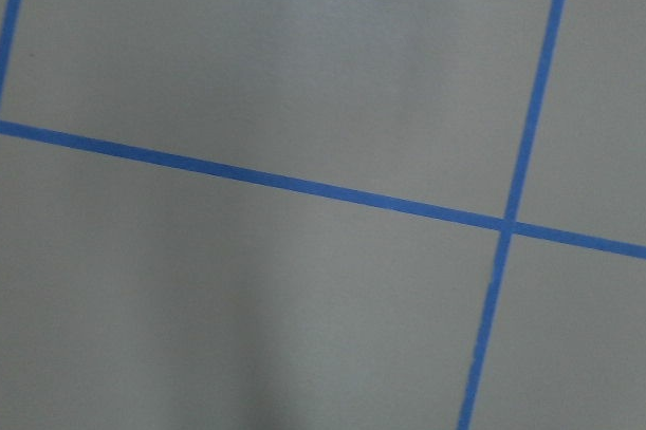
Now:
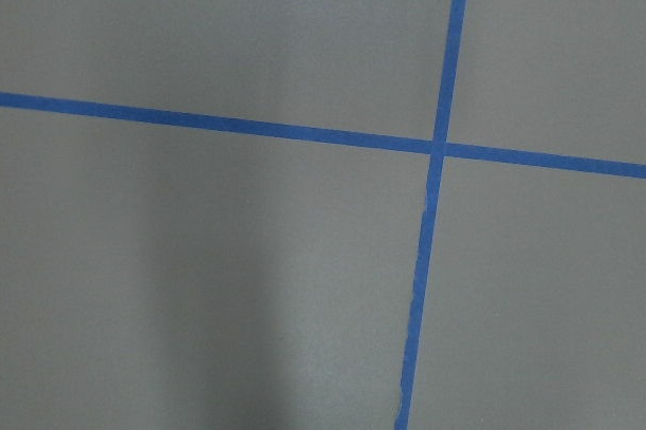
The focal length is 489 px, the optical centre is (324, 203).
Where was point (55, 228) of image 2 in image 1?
[142, 274]
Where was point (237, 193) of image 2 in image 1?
[319, 253]
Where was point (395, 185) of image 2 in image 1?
[466, 256]
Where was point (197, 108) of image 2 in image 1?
[290, 171]
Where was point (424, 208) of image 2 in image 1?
[491, 279]
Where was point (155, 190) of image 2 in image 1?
[243, 244]
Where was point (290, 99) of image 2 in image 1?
[377, 170]
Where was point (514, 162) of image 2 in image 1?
[574, 243]
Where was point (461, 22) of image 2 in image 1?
[537, 114]
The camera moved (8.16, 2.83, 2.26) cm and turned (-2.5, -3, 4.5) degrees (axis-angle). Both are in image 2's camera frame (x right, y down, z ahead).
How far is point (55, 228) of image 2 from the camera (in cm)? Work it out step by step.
In image 1: (142, 274)
Lens distortion: small
With the camera's turn undone = (142, 274) rotated by (2.5, 3, -4.5) degrees = (177, 264)
Parallax in x = 177 - 55 = 122 px
Pixels from centre = 177 - 324 = -147 px
Depth = (focal length * move right - pixels from centre * move ahead) / parallax = (489 * 8.16 - (-147) * 2.26) / 122 = (3990.24 - (-332.22)) / 122 = 4322.46 / 122 = 35.4 cm
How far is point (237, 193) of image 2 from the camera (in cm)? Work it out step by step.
In image 1: (319, 253)
Lens distortion: small
With the camera's turn undone = (319, 253) rotated by (2.5, 3, -4.5) degrees = (348, 231)
Parallax in x = 348 - 237 = 111 px
Pixels from centre = 348 - 324 = 24 px
Depth = (focal length * move right - pixels from centre * move ahead) / parallax = (489 * 8.16 - 24 * 2.26) / 111 = (3990.24 - 54.24) / 111 = 3936 / 111 = 35.5 cm
